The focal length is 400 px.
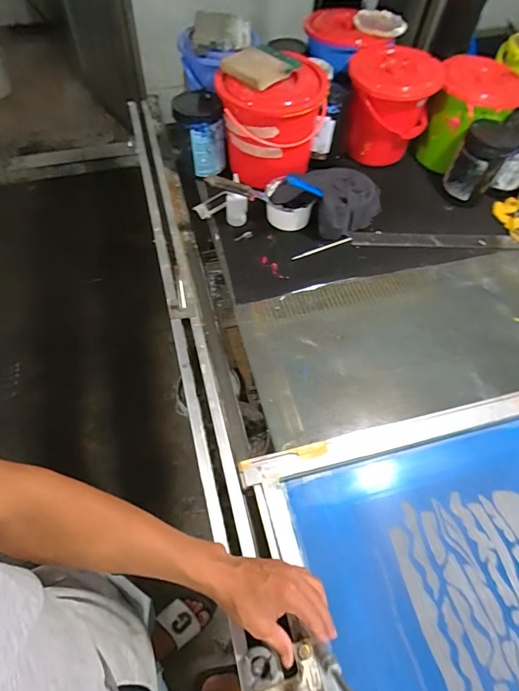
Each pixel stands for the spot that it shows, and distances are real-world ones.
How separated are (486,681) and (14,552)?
56.8 cm

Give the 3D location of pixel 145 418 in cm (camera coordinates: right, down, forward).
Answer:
(-42.1, 27.1, 147.9)

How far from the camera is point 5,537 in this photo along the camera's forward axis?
0.38 m

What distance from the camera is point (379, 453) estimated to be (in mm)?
626

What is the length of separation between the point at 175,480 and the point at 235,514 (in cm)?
87.2

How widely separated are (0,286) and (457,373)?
1774mm

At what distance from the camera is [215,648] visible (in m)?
1.13

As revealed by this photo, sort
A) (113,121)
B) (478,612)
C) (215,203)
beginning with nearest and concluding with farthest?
(478,612)
(215,203)
(113,121)

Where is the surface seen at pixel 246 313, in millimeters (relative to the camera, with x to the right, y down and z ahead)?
(-26, -63, 776)

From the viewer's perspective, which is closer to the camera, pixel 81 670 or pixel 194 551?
pixel 81 670

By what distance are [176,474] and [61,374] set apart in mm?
583

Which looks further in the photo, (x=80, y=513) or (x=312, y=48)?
(x=312, y=48)

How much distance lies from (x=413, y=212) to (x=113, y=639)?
0.99 metres

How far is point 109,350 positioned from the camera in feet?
5.24

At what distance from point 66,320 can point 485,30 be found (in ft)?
6.50

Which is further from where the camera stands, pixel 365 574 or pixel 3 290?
pixel 3 290

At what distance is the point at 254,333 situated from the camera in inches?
29.84

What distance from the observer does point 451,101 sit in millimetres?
866

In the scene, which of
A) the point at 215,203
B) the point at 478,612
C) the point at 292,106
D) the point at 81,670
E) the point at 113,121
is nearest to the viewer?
the point at 81,670

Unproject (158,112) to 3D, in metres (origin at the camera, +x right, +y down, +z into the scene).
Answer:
(-0.270, -0.622, 1.067)

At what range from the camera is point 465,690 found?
486 millimetres

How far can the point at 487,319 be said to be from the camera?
784 mm

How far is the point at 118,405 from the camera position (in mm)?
1501
